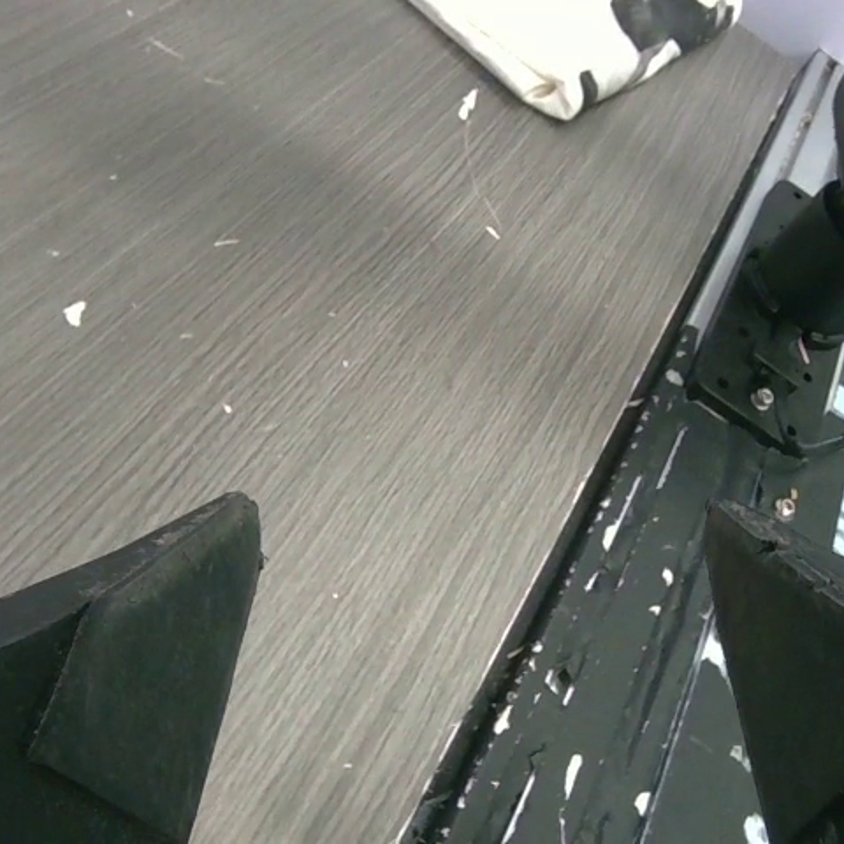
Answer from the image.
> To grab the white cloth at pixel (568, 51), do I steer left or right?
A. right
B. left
A.
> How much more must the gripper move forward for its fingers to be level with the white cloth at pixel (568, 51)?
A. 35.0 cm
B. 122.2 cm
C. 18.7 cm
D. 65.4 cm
A.
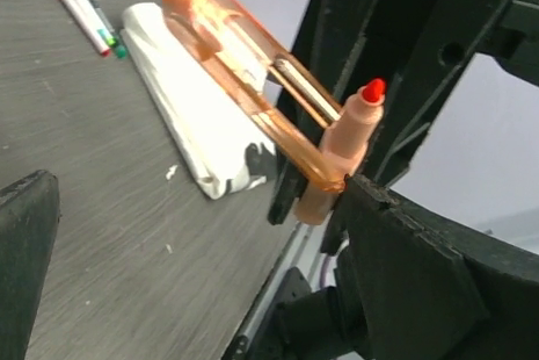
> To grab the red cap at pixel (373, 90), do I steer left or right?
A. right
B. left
A.
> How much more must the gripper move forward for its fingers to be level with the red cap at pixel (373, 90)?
1.5 cm
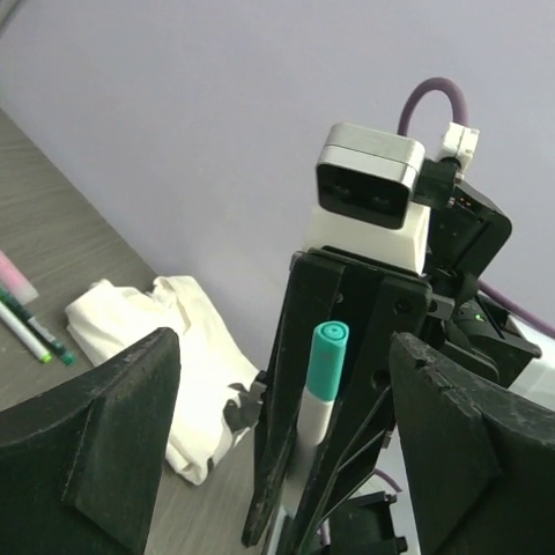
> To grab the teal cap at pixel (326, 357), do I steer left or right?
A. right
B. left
A.
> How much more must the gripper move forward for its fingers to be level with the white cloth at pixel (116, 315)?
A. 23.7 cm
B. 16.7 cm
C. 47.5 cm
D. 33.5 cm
A.
